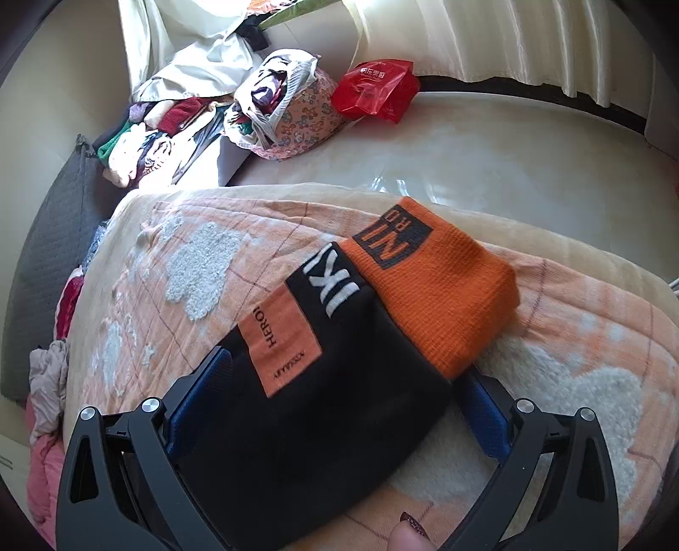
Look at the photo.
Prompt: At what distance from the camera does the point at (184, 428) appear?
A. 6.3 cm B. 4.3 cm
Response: A. 6.3 cm

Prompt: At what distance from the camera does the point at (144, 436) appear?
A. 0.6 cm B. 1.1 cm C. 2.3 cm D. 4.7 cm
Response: D. 4.7 cm

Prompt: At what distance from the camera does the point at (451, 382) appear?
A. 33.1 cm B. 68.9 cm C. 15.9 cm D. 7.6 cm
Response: D. 7.6 cm

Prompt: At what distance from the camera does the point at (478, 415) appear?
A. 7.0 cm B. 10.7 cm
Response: A. 7.0 cm

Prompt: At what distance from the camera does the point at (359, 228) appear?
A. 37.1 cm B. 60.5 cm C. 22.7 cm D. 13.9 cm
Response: D. 13.9 cm

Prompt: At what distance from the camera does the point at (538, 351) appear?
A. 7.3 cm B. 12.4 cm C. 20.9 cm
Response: A. 7.3 cm

